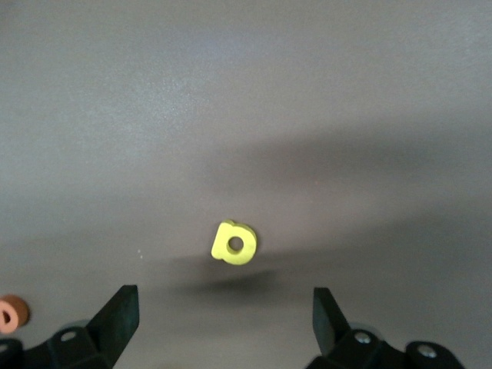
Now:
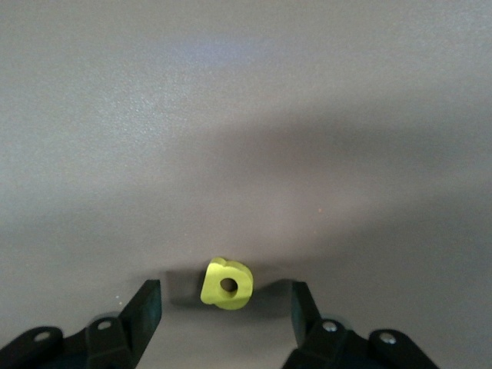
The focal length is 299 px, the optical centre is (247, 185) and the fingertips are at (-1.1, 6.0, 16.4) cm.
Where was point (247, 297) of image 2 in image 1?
[251, 254]
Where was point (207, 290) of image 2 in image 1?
[217, 247]
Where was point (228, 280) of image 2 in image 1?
[236, 239]
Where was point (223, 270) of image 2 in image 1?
[231, 229]
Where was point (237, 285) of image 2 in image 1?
[243, 243]
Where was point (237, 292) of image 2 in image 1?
[243, 249]
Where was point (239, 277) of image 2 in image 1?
[245, 237]
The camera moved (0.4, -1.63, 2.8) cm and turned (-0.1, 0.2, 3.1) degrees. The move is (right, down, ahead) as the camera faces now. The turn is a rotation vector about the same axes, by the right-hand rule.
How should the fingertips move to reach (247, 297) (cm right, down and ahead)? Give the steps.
Same point in image 1: (251, 254)
Lens distortion: small
Without the rotation = (251, 254) rotated by (0.1, -0.2, -3.1) degrees = (254, 253)
Shift in y = 253 - 297 = -44 px
Pixels from centre = 253 - 185 = 68 px
Depth = (focal length * move down - pixels from centre * move ahead) / shift = (299 * (-1.63) - 68 * 2.8) / (-44) = (-487.37 - 190.4) / (-44) = -677.77 / (-44) = 15.4 cm
Right of the camera = (x - centre x) * depth / focal length = (247 - 247) * 15.4 / 299 = 0.0 cm
Down from the camera = (y - centre y) * depth / focal length = (297 - 185) * 15.4 / 299 = 5.8 cm
From the fingertips = (right, down, depth) - fingertips = (0.0, 5.8, 15.4) - (-1.1, 6.0, 16.4) = (1.1, -0.2, -1.0) cm
Would closing now pinch that exact spot? yes
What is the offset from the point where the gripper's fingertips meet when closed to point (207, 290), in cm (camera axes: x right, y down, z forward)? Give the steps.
Same point in image 1: (217, 247)
Lens distortion: small
Without the rotation = (217, 247) rotated by (0.1, -0.2, -3.1) degrees = (219, 248)
Shift in y = 248 - 290 = -42 px
Pixels from centre = 248 - 185 = 63 px
Depth = (focal length * move down - pixels from centre * move ahead) / shift = (299 * (-1.63) - 63 * 2.8) / (-42) = (-487.37 - 176.4) / (-42) = -663.77 / (-42) = 15.8 cm
Right of the camera = (x - centre x) * depth / focal length = (207 - 247) * 15.8 / 299 = -2.1 cm
Down from the camera = (y - centre y) * depth / focal length = (290 - 185) * 15.8 / 299 = 5.5 cm
From the fingertips = (right, down, depth) - fingertips = (-2.1, 5.5, 15.8) - (-1.1, 6.0, 16.4) = (-1.0, -0.5, -0.6) cm
Would closing now pinch that exact spot? yes
